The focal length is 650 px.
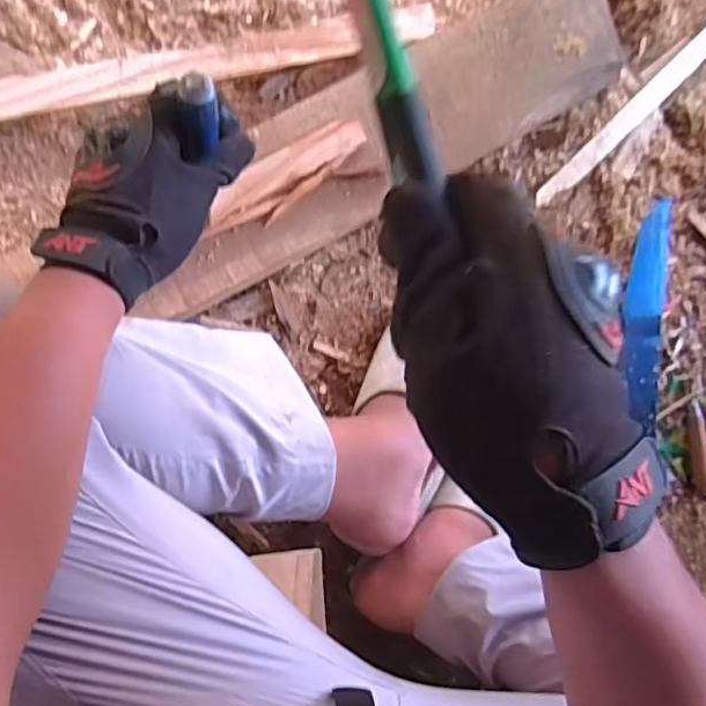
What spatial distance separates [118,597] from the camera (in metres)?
0.37

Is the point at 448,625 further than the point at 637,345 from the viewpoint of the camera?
No

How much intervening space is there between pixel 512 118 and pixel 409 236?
507 mm

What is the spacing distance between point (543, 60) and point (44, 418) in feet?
1.99

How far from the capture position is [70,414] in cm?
35.6

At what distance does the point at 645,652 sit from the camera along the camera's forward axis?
0.25 m

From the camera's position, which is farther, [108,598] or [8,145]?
[8,145]

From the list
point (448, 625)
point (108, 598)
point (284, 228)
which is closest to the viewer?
point (108, 598)

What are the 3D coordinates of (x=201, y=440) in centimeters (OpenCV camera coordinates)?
(-11.5, 6.8, 47.4)

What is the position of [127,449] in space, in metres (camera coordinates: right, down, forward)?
(-0.159, 0.069, 0.437)

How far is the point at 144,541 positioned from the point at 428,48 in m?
0.53

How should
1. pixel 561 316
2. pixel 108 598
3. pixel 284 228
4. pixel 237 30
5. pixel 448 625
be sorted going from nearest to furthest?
pixel 561 316 < pixel 108 598 < pixel 448 625 < pixel 284 228 < pixel 237 30

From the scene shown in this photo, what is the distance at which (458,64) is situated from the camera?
0.69 meters

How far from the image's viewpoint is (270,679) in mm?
385

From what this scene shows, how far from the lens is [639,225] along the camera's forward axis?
78.6cm

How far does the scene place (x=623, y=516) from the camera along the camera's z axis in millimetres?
237

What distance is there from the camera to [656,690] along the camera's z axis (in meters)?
0.26

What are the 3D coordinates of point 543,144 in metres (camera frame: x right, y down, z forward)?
(0.193, -0.209, 0.749)

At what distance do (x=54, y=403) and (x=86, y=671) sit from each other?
0.16 metres

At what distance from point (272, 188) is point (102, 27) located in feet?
0.83

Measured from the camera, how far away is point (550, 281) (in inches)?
9.55

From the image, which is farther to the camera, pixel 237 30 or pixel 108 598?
pixel 237 30

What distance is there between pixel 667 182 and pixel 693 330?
0.547 feet
